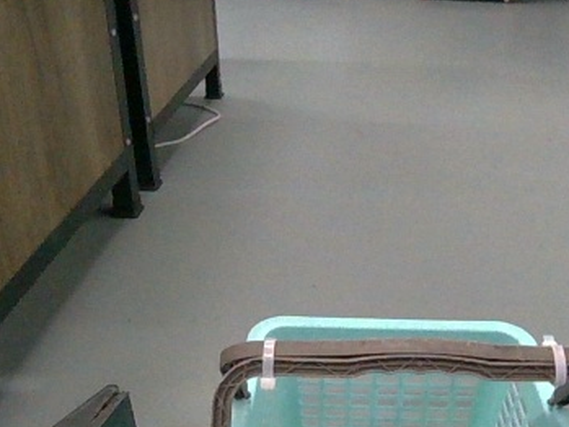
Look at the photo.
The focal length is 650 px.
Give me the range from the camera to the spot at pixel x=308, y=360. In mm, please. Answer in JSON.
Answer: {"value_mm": 409}
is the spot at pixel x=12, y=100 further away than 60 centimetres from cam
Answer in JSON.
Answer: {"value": true}
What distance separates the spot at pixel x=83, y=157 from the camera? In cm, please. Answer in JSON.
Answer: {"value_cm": 109.9}
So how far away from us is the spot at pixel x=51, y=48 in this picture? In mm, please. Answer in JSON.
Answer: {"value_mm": 986}
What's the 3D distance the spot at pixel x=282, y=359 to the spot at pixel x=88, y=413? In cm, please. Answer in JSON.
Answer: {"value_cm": 33.2}
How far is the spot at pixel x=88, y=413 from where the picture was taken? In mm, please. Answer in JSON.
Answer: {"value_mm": 91}
